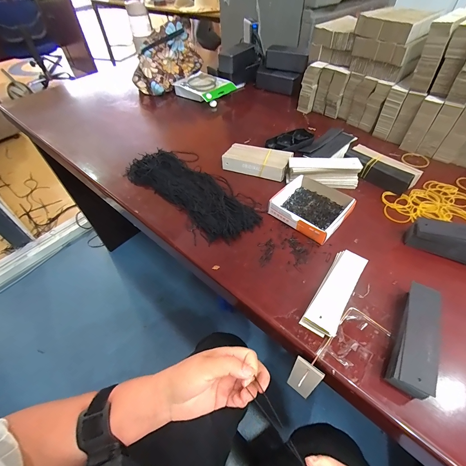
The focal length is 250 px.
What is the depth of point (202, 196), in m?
0.469
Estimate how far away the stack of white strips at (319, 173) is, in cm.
48.5
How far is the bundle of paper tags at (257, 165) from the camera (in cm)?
52.6
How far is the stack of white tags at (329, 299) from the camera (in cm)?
33.8
